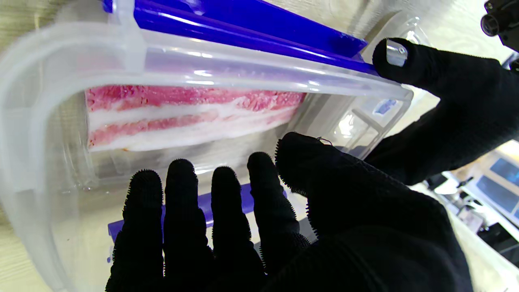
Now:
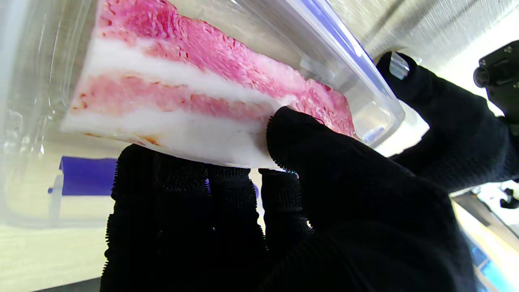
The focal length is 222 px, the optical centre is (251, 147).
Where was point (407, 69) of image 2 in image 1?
[405, 52]
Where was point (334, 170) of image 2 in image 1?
on the gripper
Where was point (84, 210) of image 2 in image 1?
hidden
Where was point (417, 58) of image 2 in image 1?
[415, 16]
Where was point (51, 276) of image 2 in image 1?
out of view
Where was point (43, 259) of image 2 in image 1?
out of view
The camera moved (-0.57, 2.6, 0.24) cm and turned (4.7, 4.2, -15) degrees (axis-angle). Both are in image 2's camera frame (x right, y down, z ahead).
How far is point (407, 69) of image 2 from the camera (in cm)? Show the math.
Same point in image 1: (405, 52)
Lens distortion: small
With the camera's turn undone = (405, 52) rotated by (-4.7, -4.2, 15) degrees = (394, 114)
Parallax in y = 114 − 69 = 45 px
Pixels from centre = 114 − 147 = -33 px
Depth = (focal length × move down − pixels from centre × move ahead) ÷ parallax = (222 × 2.6 − (-33) × 0.24) ÷ 45 = (577.2 − (-7.92)) ÷ 45 = 585.12 ÷ 45 = 13.0 cm
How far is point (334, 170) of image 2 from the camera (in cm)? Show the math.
Same point in image 1: it moves with the camera, so can't triangulate
Depth by eye ≈ 6.6 cm
